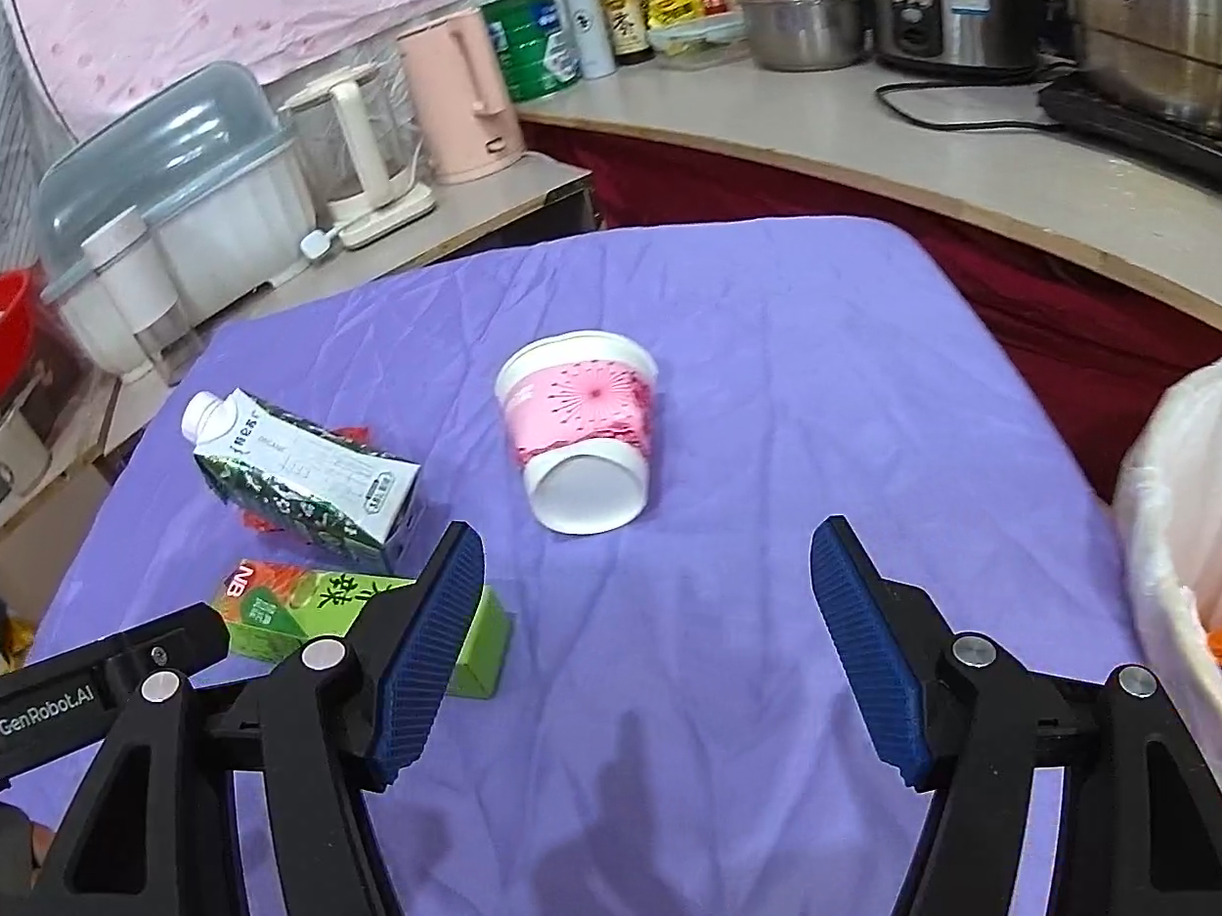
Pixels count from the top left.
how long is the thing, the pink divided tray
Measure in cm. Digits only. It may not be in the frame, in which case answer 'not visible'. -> not visible
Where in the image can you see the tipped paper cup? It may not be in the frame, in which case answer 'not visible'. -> (x=581, y=433)
